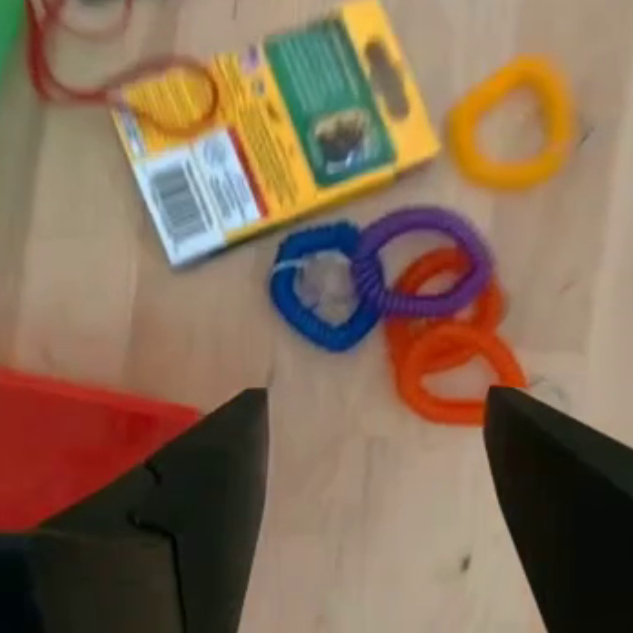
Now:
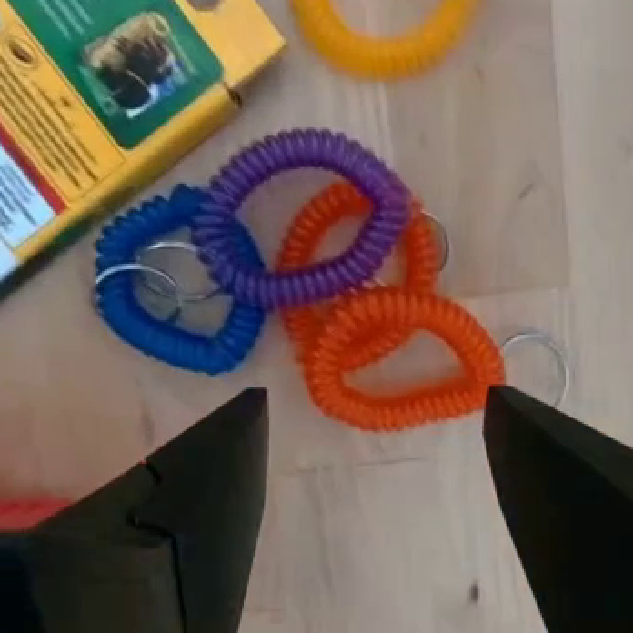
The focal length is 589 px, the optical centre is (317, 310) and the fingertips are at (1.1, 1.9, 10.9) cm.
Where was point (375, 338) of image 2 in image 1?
[447, 356]
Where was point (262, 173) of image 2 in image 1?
[407, 228]
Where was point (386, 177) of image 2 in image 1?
[483, 251]
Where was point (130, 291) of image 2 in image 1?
[291, 280]
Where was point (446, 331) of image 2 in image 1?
[496, 363]
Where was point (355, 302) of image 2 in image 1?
[438, 329]
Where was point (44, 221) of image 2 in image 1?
[251, 219]
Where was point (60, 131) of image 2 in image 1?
[282, 167]
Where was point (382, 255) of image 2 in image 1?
[466, 302]
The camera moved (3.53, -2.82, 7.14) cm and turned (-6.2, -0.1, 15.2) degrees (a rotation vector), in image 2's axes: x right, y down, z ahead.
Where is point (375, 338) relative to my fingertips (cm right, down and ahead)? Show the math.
In image 1: (447, 356)
Lens distortion: small
Without the rotation = (447, 356) rotated by (6.2, 0.1, -15.2) degrees = (447, 257)
Disparity in y = 257 − 338 = -81 px
Pixels from centre = 257 − 310 = -53 px
Depth = (focal length × move down − pixels from centre × move ahead) / disparity = (589 × (-2.82) − (-53) × 7.14) / (-81) = (-1660.98 − (-378.42)) / (-81) = -1282.56 / (-81) = 15.8 cm
Right of the camera = (x − centre x) × depth / focal length = (375 − 317) × 15.8 / 589 = 1.6 cm
Down from the camera = (y − centre y) × depth / focal length = (338 − 310) × 15.8 / 589 = 0.8 cm
From the fingertips = (right, down, depth) − fingertips = (1.6, 0.8, 15.8) − (1.1, 1.9, 10.9) = (0.5, -1.1, 4.9) cm
Between the fingers? no
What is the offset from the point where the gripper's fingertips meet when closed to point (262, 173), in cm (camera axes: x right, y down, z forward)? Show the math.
In image 1: (407, 228)
Lens distortion: small
Without the rotation = (407, 228) rotated by (6.2, 0.1, -15.2) degrees = (376, 141)
Disparity in x = 376 − 262 = 114 px
Pixels from centre = 376 − 317 = 59 px
Depth = (focal length × move right − pixels from centre × move ahead) / disparity = (589 × 3.53 − 59 × 7.14) / 114 = (2079.17 − 421.26) / 114 = 1657.91 / 114 = 14.5 cm
Right of the camera = (x − centre x) × depth / focal length = (262 − 317) × 14.5 / 589 = -1.4 cm
Down from the camera = (y − centre y) × depth / focal length = (173 − 310) × 14.5 / 589 = -3.4 cm
From the fingertips = (right, down, depth) − fingertips = (-1.4, -3.4, 14.5) − (1.1, 1.9, 10.9) = (-2.5, -5.3, 3.6) cm
Between the fingers? no
